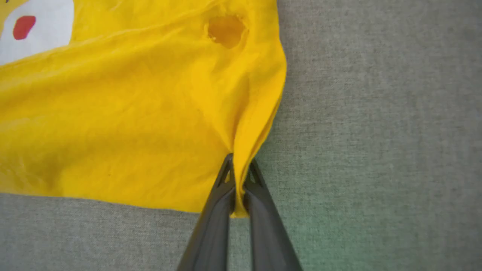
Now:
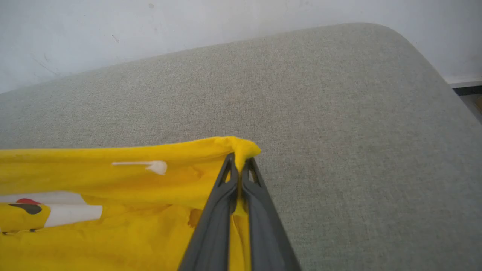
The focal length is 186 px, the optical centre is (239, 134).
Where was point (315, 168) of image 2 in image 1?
[378, 57]
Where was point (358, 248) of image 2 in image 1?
[426, 177]
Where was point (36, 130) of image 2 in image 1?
out of view
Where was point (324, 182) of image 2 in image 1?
[389, 80]
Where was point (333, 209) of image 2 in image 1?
[399, 121]
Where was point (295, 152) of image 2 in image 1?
[347, 30]
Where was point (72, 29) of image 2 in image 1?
out of view
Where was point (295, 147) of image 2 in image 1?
[346, 23]
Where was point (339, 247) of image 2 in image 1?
[399, 174]
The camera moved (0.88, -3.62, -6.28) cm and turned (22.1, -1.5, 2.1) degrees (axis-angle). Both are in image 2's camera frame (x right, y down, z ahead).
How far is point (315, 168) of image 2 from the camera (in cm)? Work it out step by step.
In image 1: (378, 57)
Lens distortion: small
With the camera's turn undone = (378, 57) rotated by (-22.1, 1.5, -2.1) degrees = (372, 127)
Shift in x = 372 - 315 = 57 px
Pixels from centre = 372 - 239 = 133 px
Depth = (focal length * move right - pixels from centre * move ahead) / shift = (186 * 0.88 - 133 * (-6.28)) / 57 = (163.68 - (-835.24)) / 57 = 998.92 / 57 = 17.5 cm
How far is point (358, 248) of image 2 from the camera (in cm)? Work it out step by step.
In image 1: (426, 177)
Lens distortion: too large to triangulate
Depth by eye ≈ 13.6 cm
